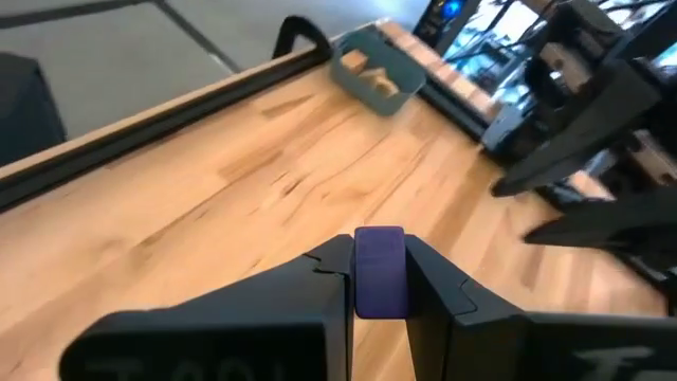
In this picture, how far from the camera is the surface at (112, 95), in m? 1.413 m
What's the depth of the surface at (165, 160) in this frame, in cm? 38.9 cm
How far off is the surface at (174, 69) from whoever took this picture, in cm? 162.5 cm
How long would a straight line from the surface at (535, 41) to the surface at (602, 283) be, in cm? 53.1 cm
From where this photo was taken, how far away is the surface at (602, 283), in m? 0.561 m
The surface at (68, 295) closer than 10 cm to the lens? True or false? false
